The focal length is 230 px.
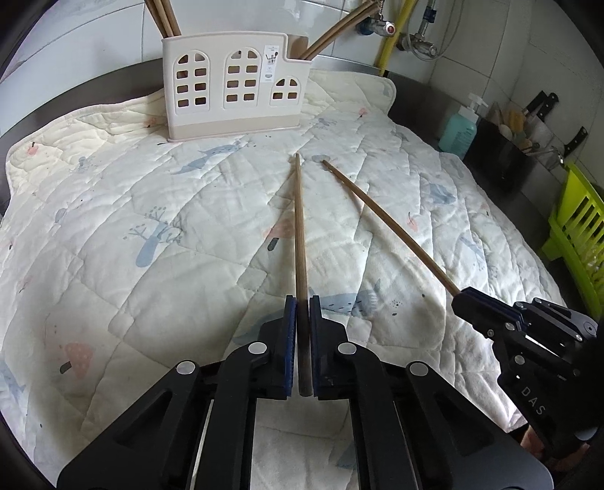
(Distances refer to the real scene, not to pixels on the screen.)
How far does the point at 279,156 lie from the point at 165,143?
156mm

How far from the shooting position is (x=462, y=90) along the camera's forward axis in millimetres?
385

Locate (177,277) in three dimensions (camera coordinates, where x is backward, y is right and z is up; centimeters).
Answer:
(-13.5, -8.3, -2.2)

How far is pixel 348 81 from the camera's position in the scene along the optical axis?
0.355m

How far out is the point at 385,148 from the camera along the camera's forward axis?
32.0 cm

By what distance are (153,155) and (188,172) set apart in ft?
0.243

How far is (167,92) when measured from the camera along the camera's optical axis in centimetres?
19.9

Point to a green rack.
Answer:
[578, 226]

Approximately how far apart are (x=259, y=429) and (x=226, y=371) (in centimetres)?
5.7

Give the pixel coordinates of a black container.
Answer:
[518,154]

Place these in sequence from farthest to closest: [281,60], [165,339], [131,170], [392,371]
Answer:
[281,60], [131,170], [165,339], [392,371]

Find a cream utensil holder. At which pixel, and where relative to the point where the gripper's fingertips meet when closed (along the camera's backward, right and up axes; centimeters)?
(232, 85), offset (-9.3, -8.6, 22.6)

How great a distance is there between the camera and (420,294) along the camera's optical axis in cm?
15.7

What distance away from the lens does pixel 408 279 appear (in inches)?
6.50

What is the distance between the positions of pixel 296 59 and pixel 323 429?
37.6 centimetres

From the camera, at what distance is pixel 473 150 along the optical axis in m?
0.423

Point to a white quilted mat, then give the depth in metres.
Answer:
[151, 226], 0.157 metres

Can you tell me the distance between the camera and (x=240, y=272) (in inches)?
5.81

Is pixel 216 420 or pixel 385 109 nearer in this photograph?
pixel 216 420

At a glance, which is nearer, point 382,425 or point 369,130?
point 382,425

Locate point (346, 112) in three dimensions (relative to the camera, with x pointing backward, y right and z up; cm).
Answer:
(-39.8, 8.2, 25.6)
